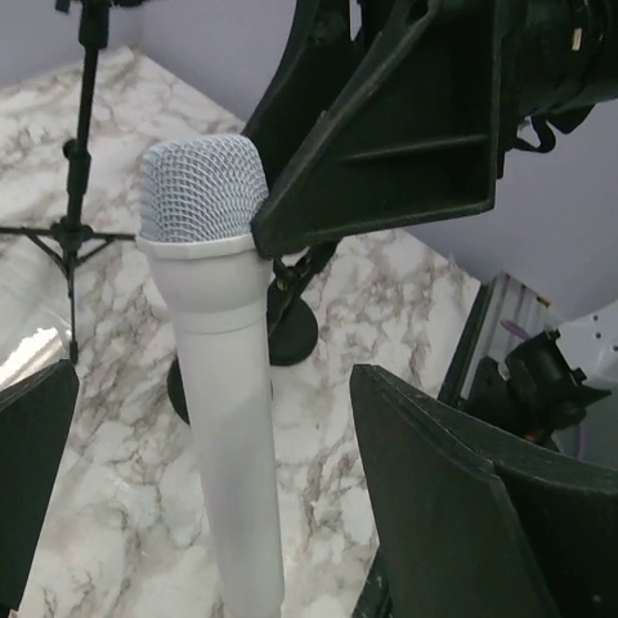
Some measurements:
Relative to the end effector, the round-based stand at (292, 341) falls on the right.
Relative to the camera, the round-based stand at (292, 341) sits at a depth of 0.572 meters.
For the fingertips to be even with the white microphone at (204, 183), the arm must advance 0.045 meters.
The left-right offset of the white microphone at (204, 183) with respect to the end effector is 0.004 meters left.
